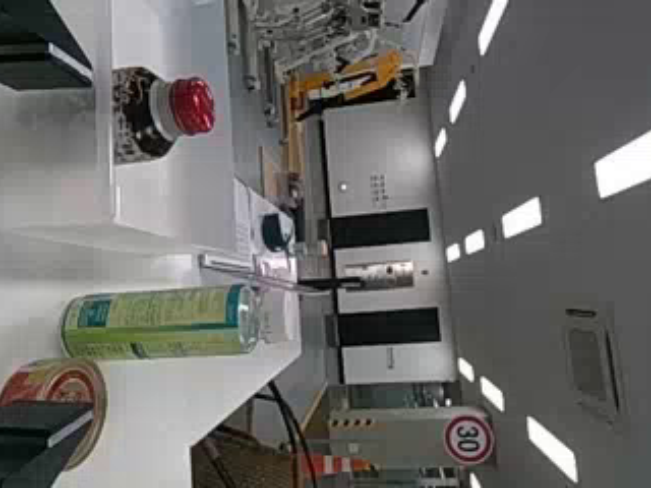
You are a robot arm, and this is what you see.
Depth reading at the surface at (511, 98)?

The z-distance from the camera to the surface at (511, 98) is 4.55 m.

Give me the depth of the surface at (285, 198).

The depth at the surface at (285, 198) is 4.85 m.

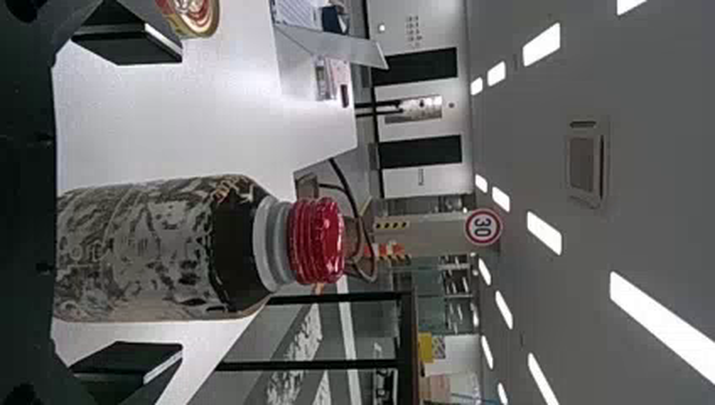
Depth reading at the surface at (145, 184)?

The z-distance from the camera to the surface at (145, 184) is 0.17 m.

Give me the depth of the surface at (440, 159).

The depth at the surface at (440, 159) is 7.94 m.

